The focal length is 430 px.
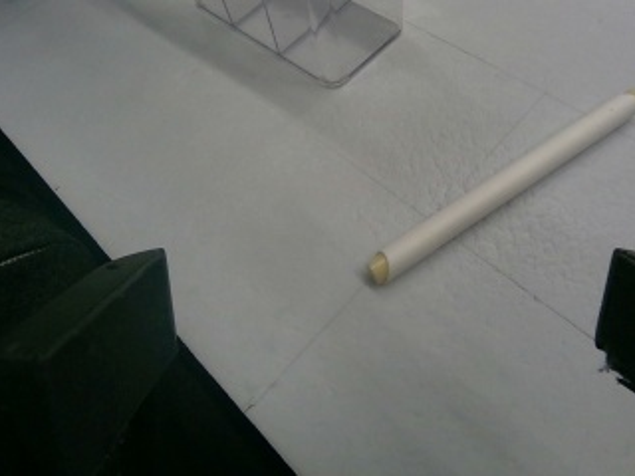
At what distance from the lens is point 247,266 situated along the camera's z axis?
0.193 metres

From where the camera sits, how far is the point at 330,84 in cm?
23.1

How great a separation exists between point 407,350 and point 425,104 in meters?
0.123

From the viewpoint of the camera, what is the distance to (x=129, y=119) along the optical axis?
0.798 ft

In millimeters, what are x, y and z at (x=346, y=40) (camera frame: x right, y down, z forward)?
(17, -112, 242)

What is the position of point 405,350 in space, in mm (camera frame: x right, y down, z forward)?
(34, 44, 166)

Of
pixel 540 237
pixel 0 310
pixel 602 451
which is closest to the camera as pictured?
pixel 602 451

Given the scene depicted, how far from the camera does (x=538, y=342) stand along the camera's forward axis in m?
0.158

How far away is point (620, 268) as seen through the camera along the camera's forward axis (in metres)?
0.080

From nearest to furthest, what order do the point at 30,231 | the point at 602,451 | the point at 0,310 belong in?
the point at 602,451, the point at 0,310, the point at 30,231

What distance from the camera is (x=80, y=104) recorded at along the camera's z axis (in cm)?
25.5

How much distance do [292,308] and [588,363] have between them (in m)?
0.115

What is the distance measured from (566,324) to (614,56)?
14.6 centimetres

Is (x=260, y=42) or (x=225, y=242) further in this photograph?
(x=260, y=42)

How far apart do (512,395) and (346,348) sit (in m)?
0.064

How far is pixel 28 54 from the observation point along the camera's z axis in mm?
282

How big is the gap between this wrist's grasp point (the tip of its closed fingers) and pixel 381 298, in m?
0.068

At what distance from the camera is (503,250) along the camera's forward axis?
0.175m

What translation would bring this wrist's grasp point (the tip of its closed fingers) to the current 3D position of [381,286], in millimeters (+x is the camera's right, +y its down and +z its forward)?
(11, 14, 67)

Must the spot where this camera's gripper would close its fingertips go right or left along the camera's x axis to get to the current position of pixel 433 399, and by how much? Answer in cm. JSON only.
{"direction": "right", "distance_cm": 2.7}

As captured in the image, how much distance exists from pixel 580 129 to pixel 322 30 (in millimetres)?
150

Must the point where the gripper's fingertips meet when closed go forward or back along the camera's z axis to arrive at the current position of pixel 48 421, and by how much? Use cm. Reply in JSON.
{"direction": "back", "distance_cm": 5.7}

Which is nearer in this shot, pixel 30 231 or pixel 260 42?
pixel 30 231

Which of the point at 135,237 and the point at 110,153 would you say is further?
the point at 110,153

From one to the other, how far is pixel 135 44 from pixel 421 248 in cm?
21.9

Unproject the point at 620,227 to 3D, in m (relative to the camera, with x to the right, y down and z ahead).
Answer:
(0.126, -0.005, 0.171)

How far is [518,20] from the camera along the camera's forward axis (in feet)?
0.753
